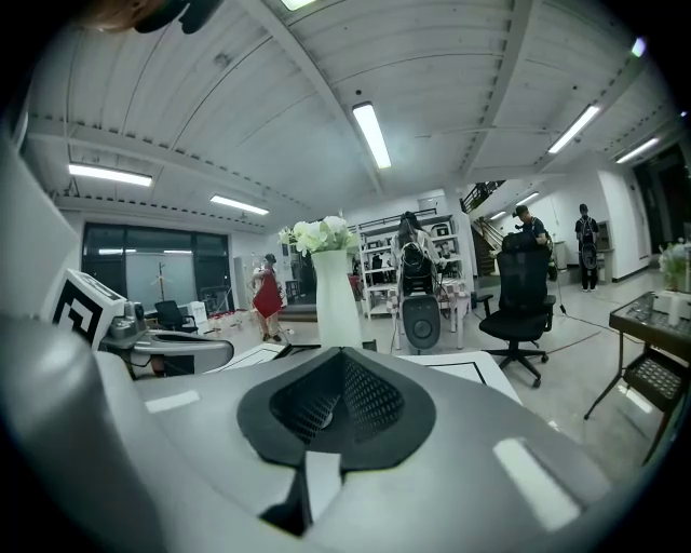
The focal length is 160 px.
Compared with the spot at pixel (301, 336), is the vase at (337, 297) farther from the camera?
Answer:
no
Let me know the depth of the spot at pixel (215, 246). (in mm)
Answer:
Along the camera's viewing axis, the spot at pixel (215, 246) is 3697mm out.
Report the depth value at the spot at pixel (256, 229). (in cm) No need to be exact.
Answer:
The spot at pixel (256, 229) is at a depth of 453cm.
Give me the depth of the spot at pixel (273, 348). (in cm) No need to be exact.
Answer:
From the viewpoint of this photo, the spot at pixel (273, 348) is 58cm away.
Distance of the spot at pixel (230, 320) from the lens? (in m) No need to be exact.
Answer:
The camera sees the spot at pixel (230, 320) at a depth of 3.14m.
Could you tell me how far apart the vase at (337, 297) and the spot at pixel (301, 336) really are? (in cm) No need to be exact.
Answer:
Between the vase at (337, 297) and the spot at pixel (301, 336), the distance is 291cm.
